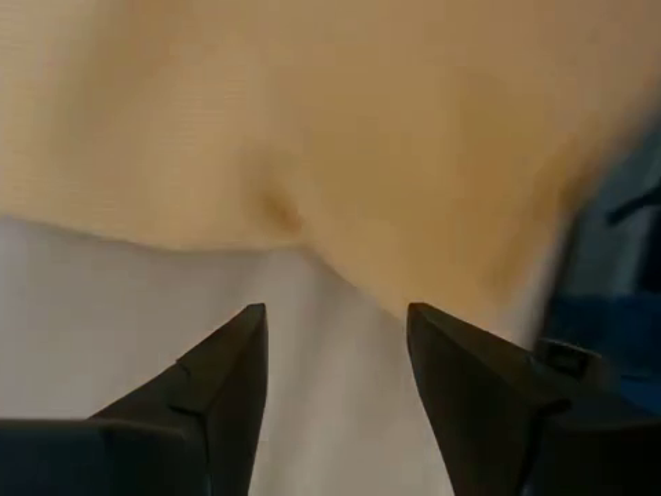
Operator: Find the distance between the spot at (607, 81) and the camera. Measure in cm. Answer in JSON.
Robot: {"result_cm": 35}
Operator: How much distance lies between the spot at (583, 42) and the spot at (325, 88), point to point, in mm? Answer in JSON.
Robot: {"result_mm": 213}
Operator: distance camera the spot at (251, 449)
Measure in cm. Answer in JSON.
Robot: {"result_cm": 9}
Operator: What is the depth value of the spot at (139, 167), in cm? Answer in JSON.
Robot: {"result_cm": 20}
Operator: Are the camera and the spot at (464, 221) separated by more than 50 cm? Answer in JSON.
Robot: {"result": false}
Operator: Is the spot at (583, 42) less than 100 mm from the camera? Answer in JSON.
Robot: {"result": false}
